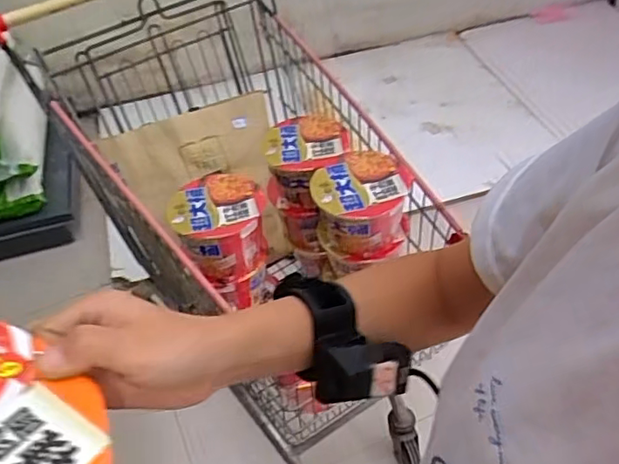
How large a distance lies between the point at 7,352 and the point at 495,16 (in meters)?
2.547

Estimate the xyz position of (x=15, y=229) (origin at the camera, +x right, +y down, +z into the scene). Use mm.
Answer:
(-930, -7, 1828)

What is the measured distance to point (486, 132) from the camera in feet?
6.587

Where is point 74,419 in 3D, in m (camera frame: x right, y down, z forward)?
(-0.107, 0.086, 0.264)

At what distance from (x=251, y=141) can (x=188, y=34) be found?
234 mm

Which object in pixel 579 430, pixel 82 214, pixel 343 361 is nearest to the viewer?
pixel 579 430

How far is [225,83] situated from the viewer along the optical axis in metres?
2.301

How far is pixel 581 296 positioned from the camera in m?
0.250

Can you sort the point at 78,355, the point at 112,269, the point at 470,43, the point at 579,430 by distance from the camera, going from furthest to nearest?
1. the point at 470,43
2. the point at 112,269
3. the point at 78,355
4. the point at 579,430

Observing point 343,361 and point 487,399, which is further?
point 343,361

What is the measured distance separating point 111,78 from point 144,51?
8.0 cm

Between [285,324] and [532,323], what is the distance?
144mm

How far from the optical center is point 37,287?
1656mm

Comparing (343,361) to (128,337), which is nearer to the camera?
(128,337)

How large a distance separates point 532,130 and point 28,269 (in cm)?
169.8

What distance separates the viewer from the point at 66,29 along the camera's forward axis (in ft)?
3.756

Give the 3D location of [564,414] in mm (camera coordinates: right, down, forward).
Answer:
(104, 75, 236)

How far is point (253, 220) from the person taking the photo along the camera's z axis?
0.839 meters

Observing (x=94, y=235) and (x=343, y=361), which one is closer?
(x=343, y=361)

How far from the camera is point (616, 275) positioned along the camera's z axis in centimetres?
23.7

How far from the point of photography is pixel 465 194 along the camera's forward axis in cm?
185.8

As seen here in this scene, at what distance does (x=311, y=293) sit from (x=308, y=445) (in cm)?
88.5

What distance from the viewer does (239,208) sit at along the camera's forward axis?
2.814 feet
